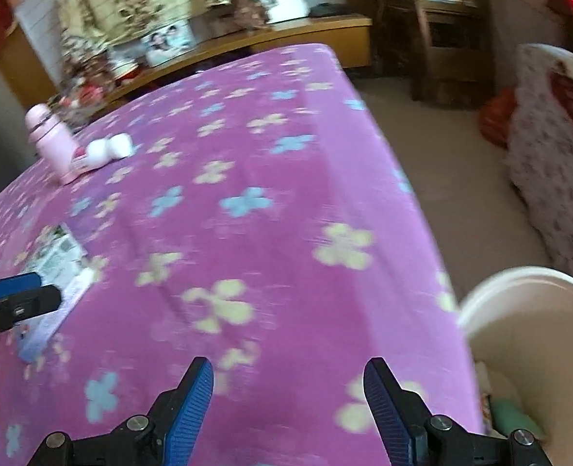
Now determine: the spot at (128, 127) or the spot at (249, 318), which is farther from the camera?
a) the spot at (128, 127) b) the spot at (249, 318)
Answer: a
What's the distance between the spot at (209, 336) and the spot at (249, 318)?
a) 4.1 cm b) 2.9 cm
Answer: b
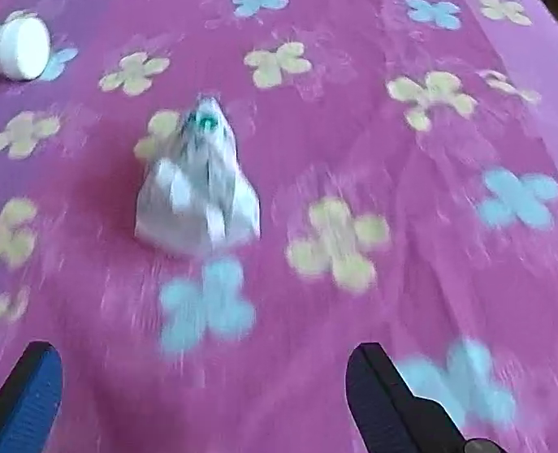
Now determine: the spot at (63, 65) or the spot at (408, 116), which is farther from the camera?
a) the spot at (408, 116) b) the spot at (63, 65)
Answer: b
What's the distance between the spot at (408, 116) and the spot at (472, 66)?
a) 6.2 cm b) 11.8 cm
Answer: a
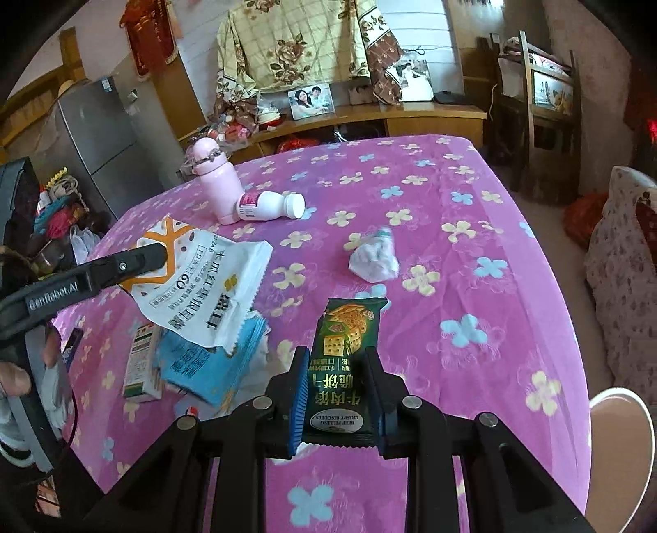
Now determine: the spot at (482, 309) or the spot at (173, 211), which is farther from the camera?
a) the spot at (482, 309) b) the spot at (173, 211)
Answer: b
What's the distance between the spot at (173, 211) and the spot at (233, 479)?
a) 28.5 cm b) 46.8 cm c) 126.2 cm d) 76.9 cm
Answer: d
